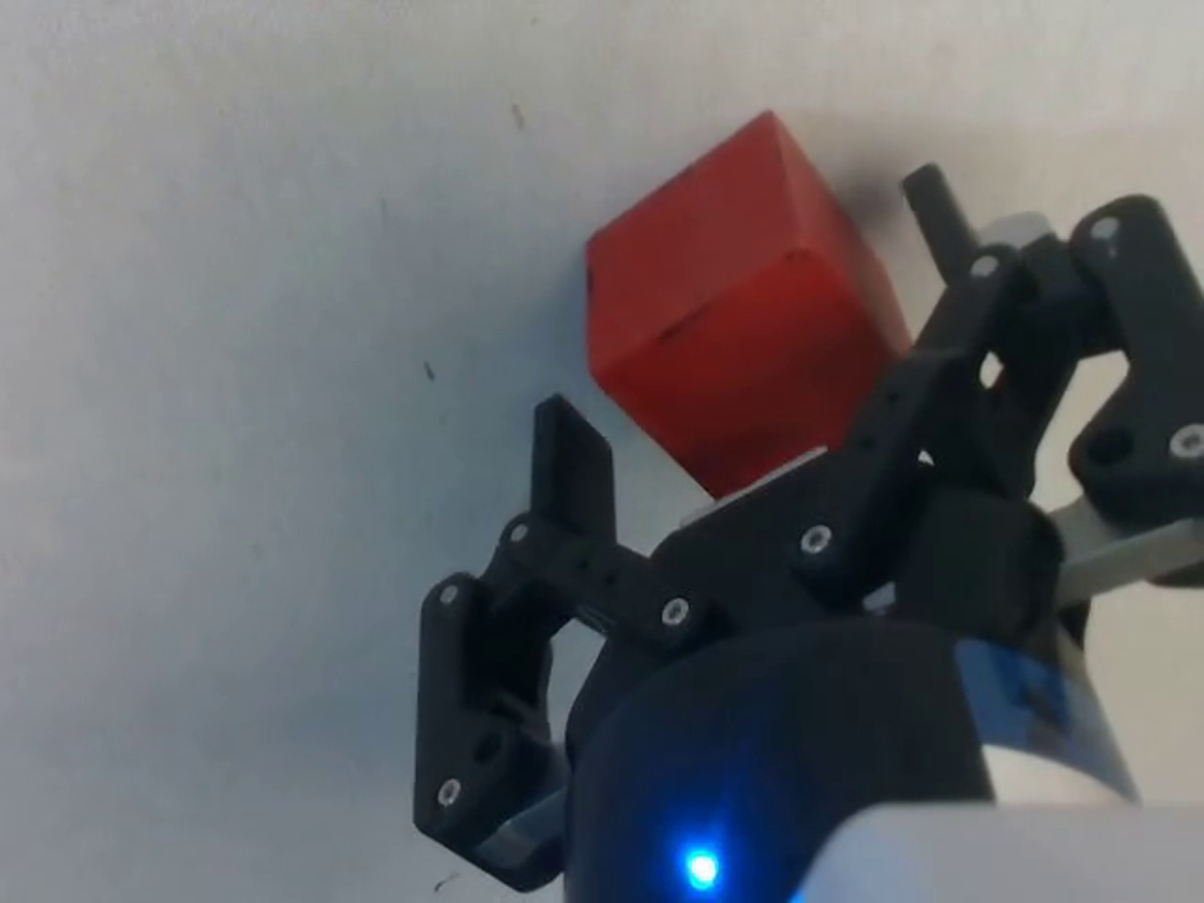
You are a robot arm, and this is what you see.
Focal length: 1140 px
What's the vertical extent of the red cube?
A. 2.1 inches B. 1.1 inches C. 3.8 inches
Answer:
A
